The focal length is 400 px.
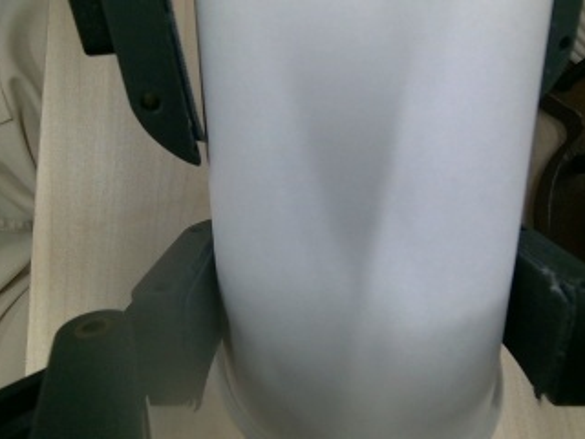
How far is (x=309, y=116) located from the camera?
0.185ft

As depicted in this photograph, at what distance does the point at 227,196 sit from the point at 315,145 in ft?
0.064

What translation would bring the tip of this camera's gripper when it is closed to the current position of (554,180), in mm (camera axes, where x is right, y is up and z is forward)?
(98, 24, 53)

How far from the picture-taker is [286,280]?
0.066 metres

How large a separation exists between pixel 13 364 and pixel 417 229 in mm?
264

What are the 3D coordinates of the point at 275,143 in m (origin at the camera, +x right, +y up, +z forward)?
(-0.002, 0.011, 0.060)

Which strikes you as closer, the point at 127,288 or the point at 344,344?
the point at 344,344

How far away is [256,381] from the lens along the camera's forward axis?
0.256 ft

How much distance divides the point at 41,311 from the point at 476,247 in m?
0.172

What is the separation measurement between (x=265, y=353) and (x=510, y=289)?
0.048m

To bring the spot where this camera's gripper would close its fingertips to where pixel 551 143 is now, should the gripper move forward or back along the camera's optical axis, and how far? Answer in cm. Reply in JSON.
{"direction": "forward", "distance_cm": 6.5}

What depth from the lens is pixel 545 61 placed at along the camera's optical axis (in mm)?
67

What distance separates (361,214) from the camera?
0.060 m

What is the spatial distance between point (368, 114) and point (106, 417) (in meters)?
0.050

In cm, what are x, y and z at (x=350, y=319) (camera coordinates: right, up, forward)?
(1.0, -1.6, 6.5)

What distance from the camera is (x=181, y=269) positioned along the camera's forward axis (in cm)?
7.6

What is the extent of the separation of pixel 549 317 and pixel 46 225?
0.602ft

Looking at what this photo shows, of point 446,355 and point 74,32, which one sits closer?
point 446,355

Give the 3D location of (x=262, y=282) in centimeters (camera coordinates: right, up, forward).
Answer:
(-0.5, -1.1, 6.9)

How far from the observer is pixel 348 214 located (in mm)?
60

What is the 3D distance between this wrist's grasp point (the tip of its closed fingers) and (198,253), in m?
0.046

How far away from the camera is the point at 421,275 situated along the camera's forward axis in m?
0.062

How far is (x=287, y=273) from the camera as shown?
66 mm

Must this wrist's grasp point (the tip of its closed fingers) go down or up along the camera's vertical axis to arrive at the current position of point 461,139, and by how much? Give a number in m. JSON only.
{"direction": "up", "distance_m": 0.018}
